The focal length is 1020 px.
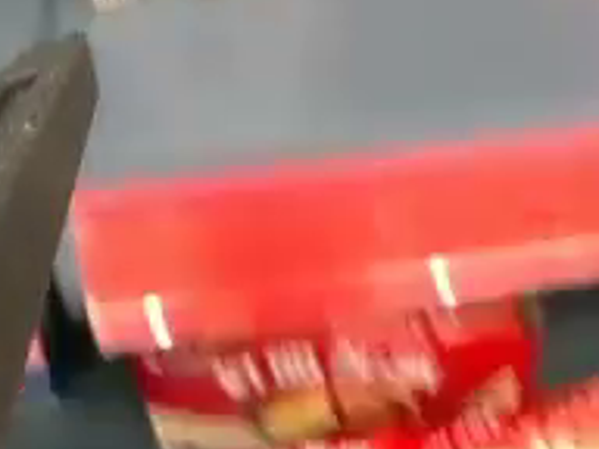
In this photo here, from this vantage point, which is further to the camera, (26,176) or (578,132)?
(578,132)

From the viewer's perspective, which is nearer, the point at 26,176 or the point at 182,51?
the point at 26,176

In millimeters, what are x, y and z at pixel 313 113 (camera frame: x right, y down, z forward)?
(4, -31, 288)

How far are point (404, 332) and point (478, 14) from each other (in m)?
0.292

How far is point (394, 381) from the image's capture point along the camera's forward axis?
1.969ft

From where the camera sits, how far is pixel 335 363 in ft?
1.955

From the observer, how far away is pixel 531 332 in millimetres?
579

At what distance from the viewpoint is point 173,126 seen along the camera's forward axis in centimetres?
28.7

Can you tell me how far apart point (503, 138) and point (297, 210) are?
6.0cm

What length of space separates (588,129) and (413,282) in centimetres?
6.6

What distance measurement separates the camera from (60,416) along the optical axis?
68.3 centimetres

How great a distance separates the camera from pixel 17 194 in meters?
0.101

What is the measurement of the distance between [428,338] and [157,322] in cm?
32.1

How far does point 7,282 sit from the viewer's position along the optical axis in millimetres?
99

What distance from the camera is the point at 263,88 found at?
0.297 m

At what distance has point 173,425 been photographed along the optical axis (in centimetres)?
63.6

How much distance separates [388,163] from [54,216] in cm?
17.2

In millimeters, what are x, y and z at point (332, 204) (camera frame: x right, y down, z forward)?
(9, -6, 277)

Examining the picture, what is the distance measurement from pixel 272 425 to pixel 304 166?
1.243ft

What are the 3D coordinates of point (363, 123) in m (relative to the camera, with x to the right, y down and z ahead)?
(0.018, -0.028, 0.284)
